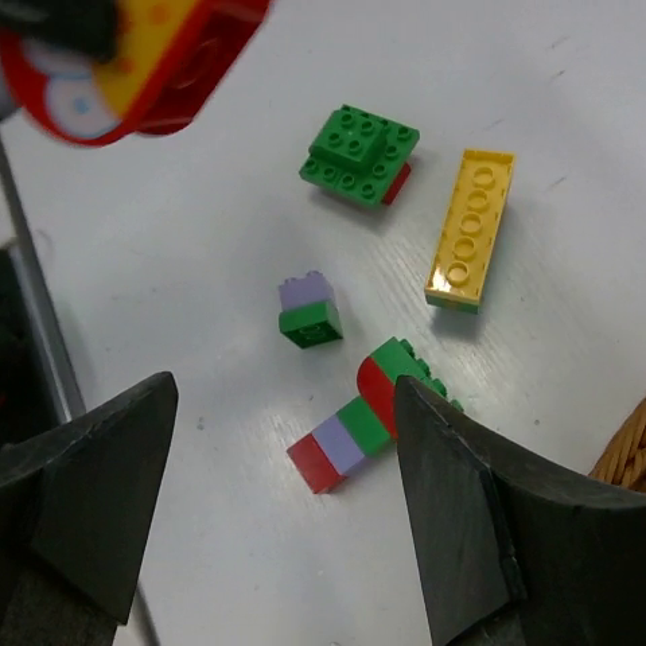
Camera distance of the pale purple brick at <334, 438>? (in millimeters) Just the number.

318

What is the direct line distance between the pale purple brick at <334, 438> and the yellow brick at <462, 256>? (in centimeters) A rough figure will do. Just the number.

13

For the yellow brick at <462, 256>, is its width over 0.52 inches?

Yep

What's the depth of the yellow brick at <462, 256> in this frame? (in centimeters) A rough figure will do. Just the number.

31

